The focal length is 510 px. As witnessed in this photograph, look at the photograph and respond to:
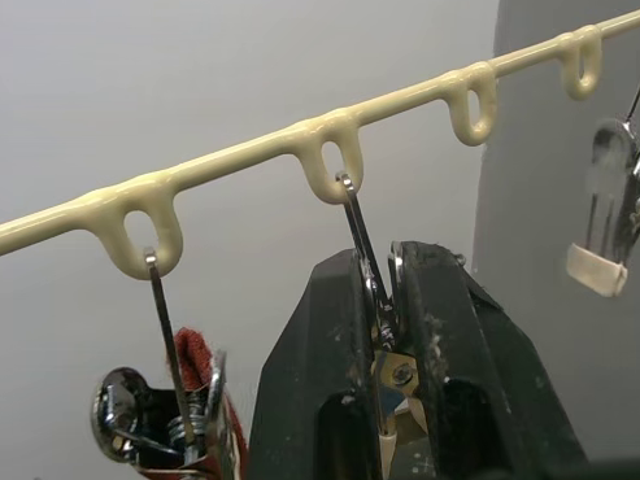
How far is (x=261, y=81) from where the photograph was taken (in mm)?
655

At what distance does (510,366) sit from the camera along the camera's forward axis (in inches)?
2.71

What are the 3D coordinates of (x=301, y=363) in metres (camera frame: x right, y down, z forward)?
(-0.002, 0.017, 0.072)

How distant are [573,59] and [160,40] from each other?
1.766ft

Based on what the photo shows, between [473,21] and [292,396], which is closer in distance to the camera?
[292,396]

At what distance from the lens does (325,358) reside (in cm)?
7.2

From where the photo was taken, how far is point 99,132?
61.7 cm

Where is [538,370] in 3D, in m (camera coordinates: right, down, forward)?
(0.029, 0.018, 0.069)

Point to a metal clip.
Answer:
(364,257)

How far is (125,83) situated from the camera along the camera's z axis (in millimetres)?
605

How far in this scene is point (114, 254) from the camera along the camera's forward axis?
0.113m

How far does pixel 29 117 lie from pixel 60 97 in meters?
0.039

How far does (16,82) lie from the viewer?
0.570m

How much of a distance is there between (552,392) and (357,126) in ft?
0.264

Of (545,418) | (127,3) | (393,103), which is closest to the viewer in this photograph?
(545,418)

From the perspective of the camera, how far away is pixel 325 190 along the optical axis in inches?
4.97

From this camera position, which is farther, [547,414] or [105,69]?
[105,69]

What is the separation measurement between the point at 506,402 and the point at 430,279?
2.6cm
